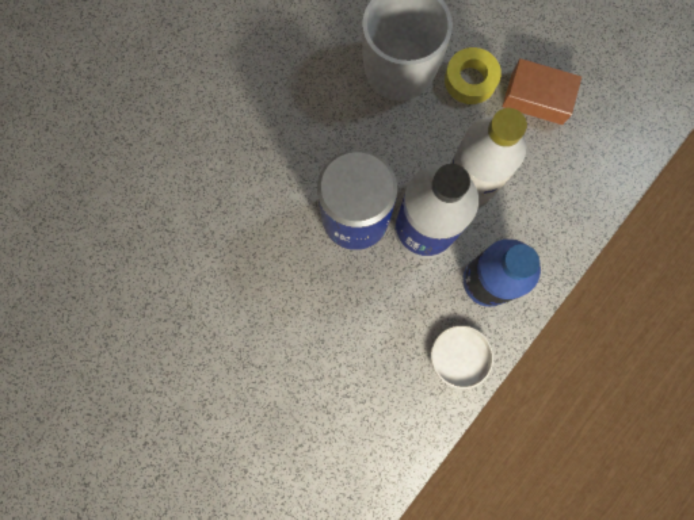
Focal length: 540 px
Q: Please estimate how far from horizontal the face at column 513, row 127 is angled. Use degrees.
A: 0°
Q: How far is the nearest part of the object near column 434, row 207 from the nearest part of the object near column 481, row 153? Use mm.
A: 10 millimeters
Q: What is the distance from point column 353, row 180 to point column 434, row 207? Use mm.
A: 81 millimeters
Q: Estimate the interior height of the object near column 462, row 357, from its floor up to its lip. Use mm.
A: 12 millimeters
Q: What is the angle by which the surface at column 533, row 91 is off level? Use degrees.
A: 0°
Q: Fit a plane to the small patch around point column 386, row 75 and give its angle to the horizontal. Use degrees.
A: 88°
